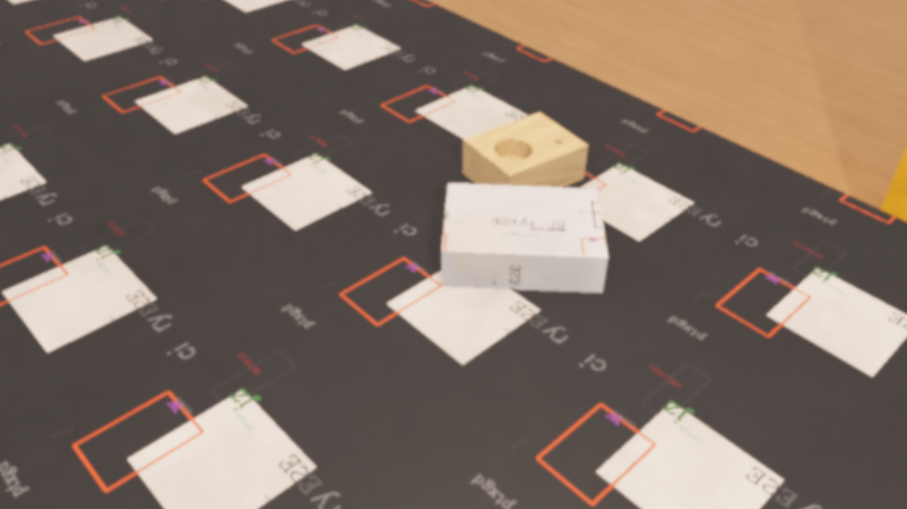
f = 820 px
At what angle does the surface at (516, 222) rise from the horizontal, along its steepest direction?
about 0 degrees

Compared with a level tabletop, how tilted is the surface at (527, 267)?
about 90 degrees

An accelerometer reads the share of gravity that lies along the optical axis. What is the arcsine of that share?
about 40 degrees

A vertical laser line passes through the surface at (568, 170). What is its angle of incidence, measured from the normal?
about 90 degrees

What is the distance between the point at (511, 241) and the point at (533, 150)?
about 11cm

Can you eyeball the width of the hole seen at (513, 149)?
about 3cm

